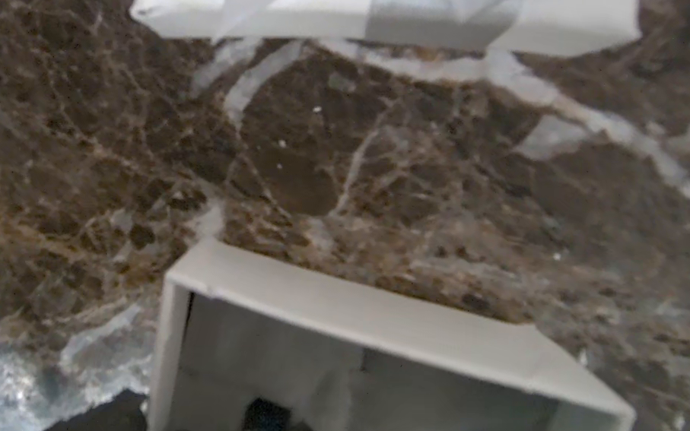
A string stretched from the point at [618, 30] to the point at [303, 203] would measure 0.062 m.
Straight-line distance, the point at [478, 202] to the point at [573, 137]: 0.022 m.
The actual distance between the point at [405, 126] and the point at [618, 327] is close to 0.058 m.
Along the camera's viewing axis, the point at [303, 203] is 0.113 m out.
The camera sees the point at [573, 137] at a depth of 0.116 m.
